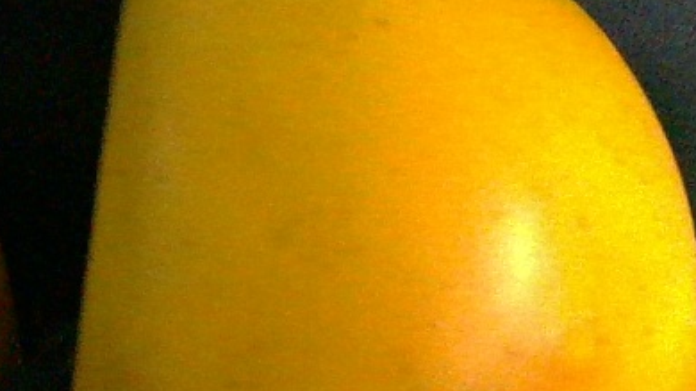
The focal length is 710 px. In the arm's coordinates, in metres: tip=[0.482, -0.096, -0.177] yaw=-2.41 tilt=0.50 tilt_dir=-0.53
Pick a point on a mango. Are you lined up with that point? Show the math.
Mango: at (379, 257)
Going straight down, the gripper lands at: (416, 336)
Offset right in the picture ≈ 0.000 m
Offset up in the picture ≈ 0.018 m
Picture right, in the arm's axes = (cos(yaw), sin(yaw)) = (cos(-2.41), sin(-2.41)) = (-0.744, -0.668)
Picture up, in the arm's axes = (-sin(yaw), cos(yaw)) = (0.668, -0.744)
Move = offset right × picture right + offset up × picture up = 0.000 × (-0.744, -0.668) + 0.018 × (0.668, -0.744) = (0.012, -0.013) m
Target = tip + move = (0.482, -0.096) + (0.012, -0.013) = (0.494, -0.109) m
Length of the move = √(0.012² + (-0.013)²) = 0.018 m
Lined up (within 0.02 m)? 0.018 < 0.02, so yes
